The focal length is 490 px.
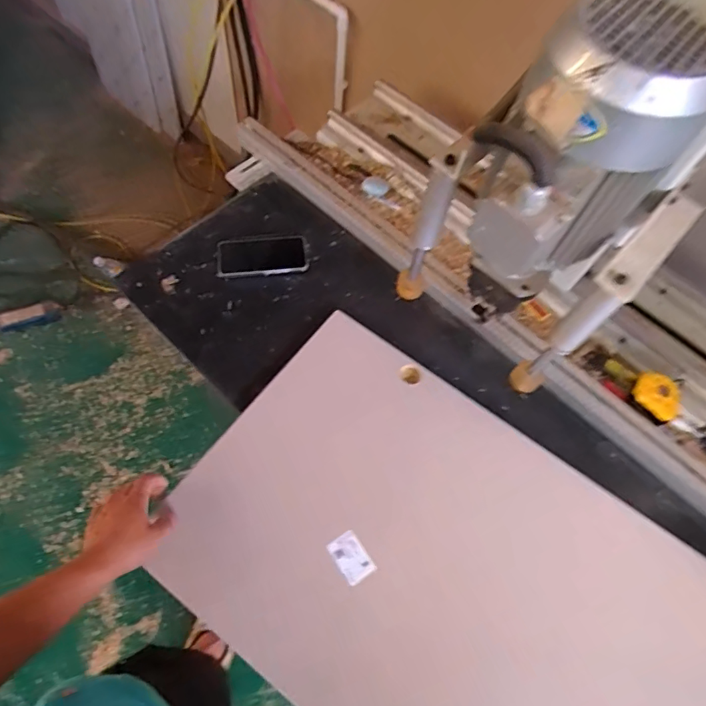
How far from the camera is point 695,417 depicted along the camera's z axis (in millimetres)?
785

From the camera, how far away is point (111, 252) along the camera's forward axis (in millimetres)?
1698

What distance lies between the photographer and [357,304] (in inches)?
33.89

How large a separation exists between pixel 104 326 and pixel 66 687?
50.96 inches

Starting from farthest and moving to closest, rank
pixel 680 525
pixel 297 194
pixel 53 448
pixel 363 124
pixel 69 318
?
pixel 69 318 → pixel 53 448 → pixel 363 124 → pixel 297 194 → pixel 680 525

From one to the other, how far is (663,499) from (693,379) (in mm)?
203

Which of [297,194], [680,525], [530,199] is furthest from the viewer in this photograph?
[297,194]

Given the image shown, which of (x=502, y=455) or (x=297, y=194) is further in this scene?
(x=297, y=194)

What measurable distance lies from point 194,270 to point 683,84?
70.0cm

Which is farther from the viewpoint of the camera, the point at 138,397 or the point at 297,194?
the point at 138,397

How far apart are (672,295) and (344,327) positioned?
0.585 metres

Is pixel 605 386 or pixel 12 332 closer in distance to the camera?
pixel 605 386

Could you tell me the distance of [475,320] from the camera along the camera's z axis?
0.777m

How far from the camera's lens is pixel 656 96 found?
1.238 ft

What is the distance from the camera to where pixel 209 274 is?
0.847 meters

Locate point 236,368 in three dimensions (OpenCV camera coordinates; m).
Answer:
(-0.181, 0.024, 0.766)

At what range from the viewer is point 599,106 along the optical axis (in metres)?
0.393

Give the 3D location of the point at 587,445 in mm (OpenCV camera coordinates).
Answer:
(368, 145, 787)

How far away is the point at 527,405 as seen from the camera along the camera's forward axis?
795mm

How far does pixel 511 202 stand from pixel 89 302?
61.91 inches

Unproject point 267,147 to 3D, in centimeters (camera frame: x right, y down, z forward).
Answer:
(-17.1, -41.0, 98.4)

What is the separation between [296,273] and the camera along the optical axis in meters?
0.859

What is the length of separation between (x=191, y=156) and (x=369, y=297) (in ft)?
4.563
